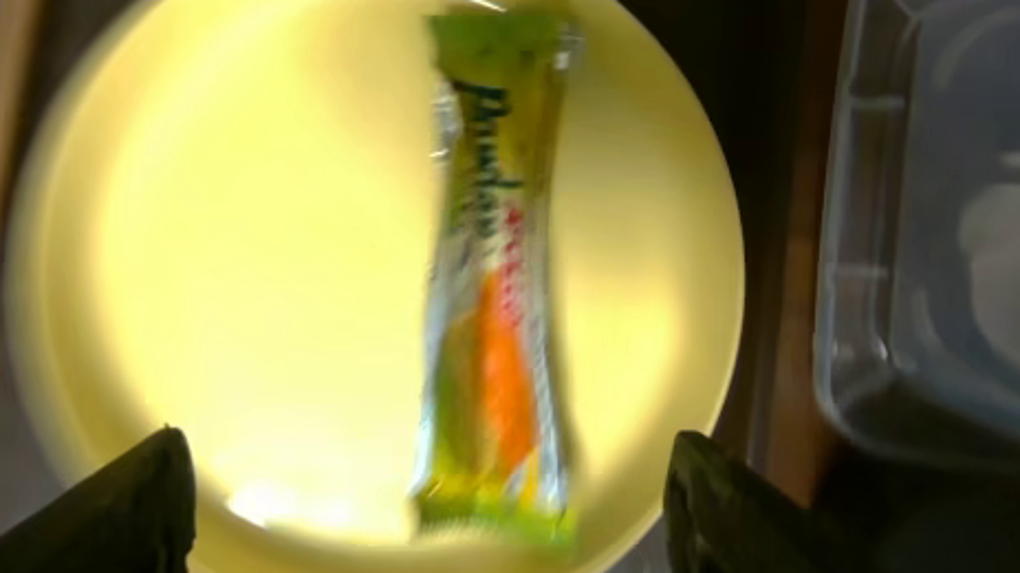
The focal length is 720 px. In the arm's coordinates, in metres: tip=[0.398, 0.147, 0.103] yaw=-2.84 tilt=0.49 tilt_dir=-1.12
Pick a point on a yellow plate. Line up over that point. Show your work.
Yellow plate: at (223, 225)
Going straight down, the gripper lands at: (449, 385)
Offset right in the picture ≈ -0.064 m
Offset up in the picture ≈ 0.042 m
Picture right, in the arm's axes = (cos(yaw), sin(yaw)) = (cos(-2.84), sin(-2.84)) = (-0.955, -0.297)
Picture up, in the arm's axes = (-sin(yaw), cos(yaw)) = (0.297, -0.955)
Move = offset right · picture right + offset up · picture up = -0.064 · (-0.955, -0.297) + 0.042 · (0.297, -0.955) = (0.074, -0.021) m
Goal = tip + move = (0.398, 0.147) + (0.074, -0.021) = (0.472, 0.126) m
Length of the move = √(0.074² + (-0.021)²) = 0.077 m
Lined up before moving (within 0.02 m)? 0.077 ≥ 0.02, so no
